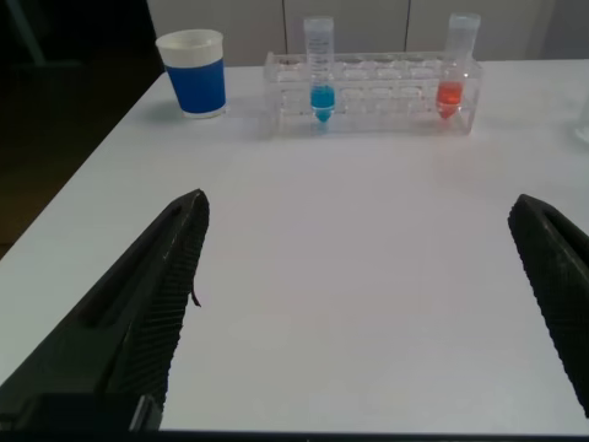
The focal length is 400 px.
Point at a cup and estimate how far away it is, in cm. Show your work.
Position in the image: (204, 79)
Edge pixels: (189, 29), (192, 117)
Size in pixels = √((192 - 189)² + (117 - 29)²) = 88 px
Real size ≈ 10.7 cm
Distance = focal length × real size / size in pixels = 400 × 10.7 / 88 = 48.6 cm
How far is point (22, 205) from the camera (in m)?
1.68
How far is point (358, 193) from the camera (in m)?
0.38
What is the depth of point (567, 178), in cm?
39.2
